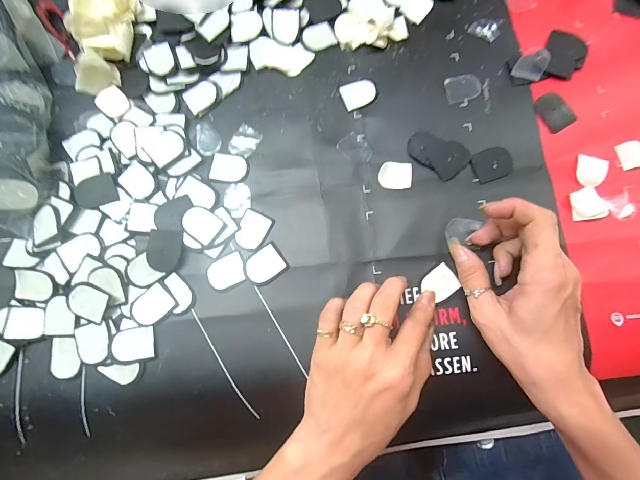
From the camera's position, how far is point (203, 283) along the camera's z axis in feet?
0.955

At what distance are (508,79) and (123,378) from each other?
16.13 inches

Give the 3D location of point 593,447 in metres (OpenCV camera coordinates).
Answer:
(0.175, 0.132, 0.225)

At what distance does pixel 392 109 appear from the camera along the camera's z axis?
0.316 meters

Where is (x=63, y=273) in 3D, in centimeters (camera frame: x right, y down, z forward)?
(-20.7, 2.7, 28.6)

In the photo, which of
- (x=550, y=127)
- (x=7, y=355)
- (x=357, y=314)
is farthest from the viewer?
(x=550, y=127)

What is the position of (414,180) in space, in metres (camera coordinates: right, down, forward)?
(0.081, -0.052, 0.303)

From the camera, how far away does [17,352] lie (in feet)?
0.909

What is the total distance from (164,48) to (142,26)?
0.105 feet

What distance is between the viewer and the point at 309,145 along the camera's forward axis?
31.2 centimetres

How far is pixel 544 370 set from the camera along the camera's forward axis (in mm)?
229

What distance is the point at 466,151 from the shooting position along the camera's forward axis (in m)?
0.306

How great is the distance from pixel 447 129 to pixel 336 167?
104 millimetres

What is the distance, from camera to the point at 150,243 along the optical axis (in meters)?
0.291

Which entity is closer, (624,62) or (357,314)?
(357,314)

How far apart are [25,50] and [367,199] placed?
1.069ft

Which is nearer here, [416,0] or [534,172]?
[534,172]

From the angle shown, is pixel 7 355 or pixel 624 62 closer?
pixel 7 355

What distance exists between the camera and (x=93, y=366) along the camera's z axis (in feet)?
0.907

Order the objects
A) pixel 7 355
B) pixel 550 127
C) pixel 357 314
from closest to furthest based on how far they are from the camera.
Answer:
pixel 357 314, pixel 7 355, pixel 550 127

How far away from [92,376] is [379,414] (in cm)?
22.2

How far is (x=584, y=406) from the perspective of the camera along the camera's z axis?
0.228 m

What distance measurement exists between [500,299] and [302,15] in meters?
0.303
